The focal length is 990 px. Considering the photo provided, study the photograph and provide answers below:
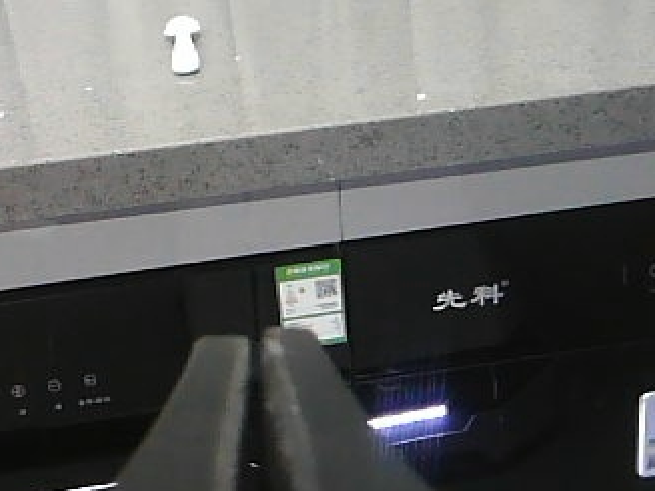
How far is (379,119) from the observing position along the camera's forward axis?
0.634m

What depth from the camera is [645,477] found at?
809 millimetres

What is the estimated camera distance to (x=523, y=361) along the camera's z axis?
745mm

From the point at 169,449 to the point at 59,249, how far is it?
0.571 m

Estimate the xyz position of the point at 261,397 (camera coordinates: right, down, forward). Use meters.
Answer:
(-0.007, 0.016, 0.107)

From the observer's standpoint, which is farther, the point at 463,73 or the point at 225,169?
the point at 463,73

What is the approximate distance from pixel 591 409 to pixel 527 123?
0.244 metres

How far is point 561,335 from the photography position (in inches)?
29.19

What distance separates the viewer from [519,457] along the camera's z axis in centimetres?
78.0

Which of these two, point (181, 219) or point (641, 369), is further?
point (641, 369)

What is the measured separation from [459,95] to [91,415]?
1.099 feet

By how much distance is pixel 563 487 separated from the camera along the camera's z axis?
2.620ft

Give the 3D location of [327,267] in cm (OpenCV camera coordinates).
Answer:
(0.0, 1.5, 68.4)

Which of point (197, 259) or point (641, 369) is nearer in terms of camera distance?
point (197, 259)

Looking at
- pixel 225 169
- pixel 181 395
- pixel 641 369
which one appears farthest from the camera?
pixel 641 369

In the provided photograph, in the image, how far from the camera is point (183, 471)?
0.086m

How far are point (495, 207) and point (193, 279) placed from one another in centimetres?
21.0

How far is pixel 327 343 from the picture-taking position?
708 millimetres

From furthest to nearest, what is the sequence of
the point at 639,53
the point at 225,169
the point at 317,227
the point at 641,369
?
the point at 641,369 → the point at 639,53 → the point at 317,227 → the point at 225,169

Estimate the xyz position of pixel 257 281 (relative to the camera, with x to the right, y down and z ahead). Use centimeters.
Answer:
(-4.8, 2.5, 67.8)

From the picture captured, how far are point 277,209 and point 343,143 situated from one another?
2.50 inches

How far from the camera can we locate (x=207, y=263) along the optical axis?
2.185ft

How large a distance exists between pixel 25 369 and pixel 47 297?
5.6cm
